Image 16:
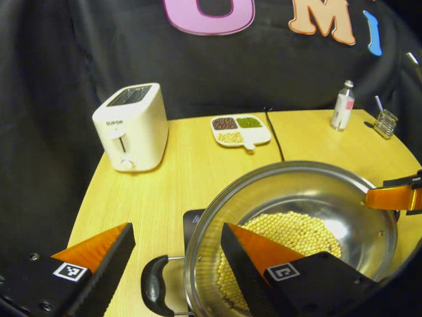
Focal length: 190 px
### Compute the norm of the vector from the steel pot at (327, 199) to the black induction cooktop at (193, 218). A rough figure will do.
20 cm

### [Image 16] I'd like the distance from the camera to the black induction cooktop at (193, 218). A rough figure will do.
26 cm

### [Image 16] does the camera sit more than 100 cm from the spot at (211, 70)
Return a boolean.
False

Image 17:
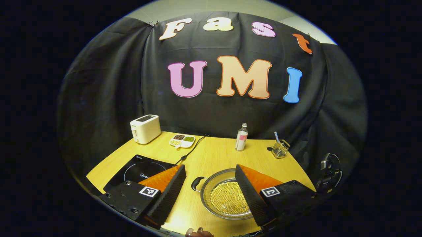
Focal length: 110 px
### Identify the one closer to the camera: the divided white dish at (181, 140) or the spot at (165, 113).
The divided white dish at (181, 140)

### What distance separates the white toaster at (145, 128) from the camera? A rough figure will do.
57 cm

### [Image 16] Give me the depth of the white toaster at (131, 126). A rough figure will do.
30 cm

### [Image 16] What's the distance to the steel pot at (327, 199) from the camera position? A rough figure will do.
22 cm

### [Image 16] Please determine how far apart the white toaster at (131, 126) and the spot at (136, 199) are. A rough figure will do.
16 cm

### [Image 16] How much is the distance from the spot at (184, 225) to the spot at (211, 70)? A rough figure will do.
51 cm

